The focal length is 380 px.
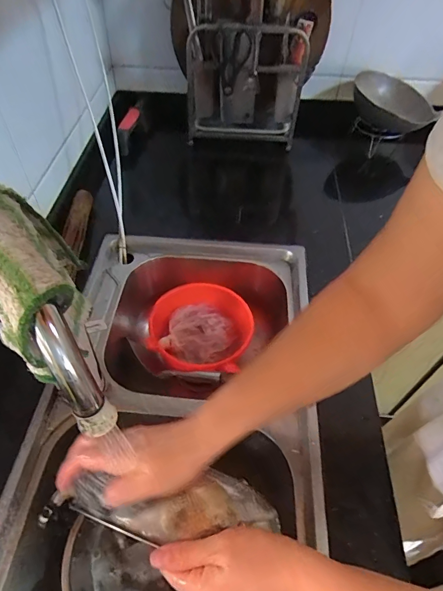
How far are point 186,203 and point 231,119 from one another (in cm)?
25.6

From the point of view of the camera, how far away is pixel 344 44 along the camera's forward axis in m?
0.971

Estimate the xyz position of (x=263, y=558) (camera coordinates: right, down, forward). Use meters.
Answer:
(0.034, 0.209, 0.286)

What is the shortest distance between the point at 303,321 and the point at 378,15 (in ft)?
3.077

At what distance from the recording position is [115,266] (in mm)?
733

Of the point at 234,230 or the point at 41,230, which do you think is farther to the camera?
the point at 234,230

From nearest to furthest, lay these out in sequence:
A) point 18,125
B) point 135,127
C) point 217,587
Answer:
point 217,587, point 18,125, point 135,127

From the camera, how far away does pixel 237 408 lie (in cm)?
34.8

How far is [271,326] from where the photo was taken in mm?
799

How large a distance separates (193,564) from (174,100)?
3.363 feet

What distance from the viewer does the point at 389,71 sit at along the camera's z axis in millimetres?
1018

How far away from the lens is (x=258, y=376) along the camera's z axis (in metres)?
0.359

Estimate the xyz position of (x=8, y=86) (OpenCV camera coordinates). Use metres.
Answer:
(-0.386, -0.373, 0.701)

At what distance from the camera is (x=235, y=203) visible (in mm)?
1128

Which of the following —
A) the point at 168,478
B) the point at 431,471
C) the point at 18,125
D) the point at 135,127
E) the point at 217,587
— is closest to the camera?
the point at 217,587

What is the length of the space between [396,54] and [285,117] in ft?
1.054

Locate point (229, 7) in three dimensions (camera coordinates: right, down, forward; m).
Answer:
(0.013, -0.587, 0.842)

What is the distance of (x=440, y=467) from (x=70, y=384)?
0.494m

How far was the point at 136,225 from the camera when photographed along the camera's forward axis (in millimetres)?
1111

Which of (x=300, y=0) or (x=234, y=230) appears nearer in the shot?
(x=300, y=0)

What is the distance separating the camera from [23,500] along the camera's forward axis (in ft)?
1.466

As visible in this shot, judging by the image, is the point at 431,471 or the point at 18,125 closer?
the point at 431,471

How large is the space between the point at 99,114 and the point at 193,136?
0.895 ft
